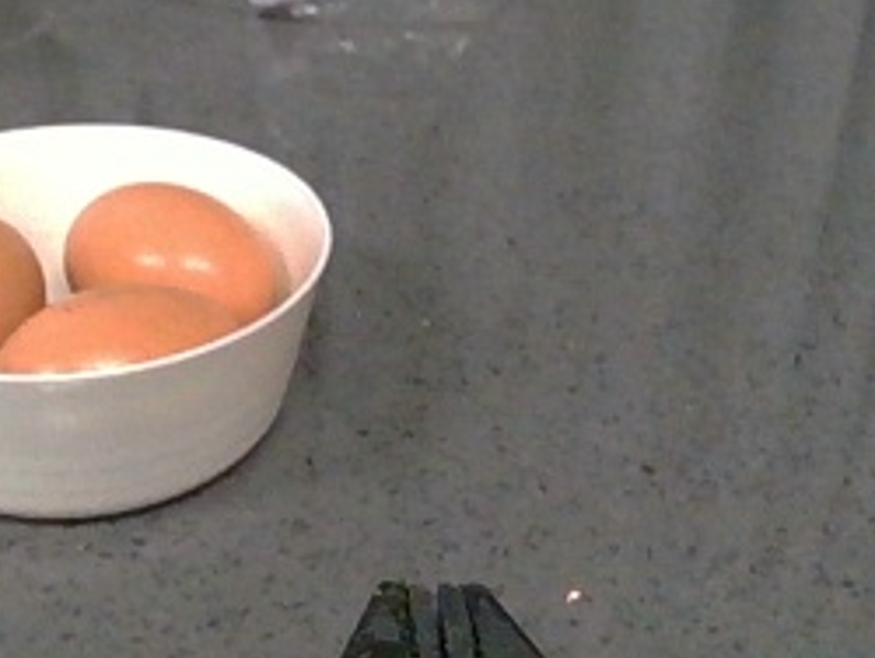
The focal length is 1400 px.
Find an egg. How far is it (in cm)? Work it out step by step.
Pixel: (148, 232)
Edges: (70, 224), (282, 269)
Span in the image = sqrt((282 - 70)^2 + (269 - 224)^2) = 217 px
True span ≈ 5.3 cm
Depth = focal length * true span / span in the image = 1400 * 5.3 / 217 = 34.2 cm
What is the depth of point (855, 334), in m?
0.369
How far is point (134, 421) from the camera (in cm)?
27.6
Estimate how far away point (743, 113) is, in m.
0.501
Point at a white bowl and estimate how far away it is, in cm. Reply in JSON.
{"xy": [99, 442], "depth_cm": 27.8}
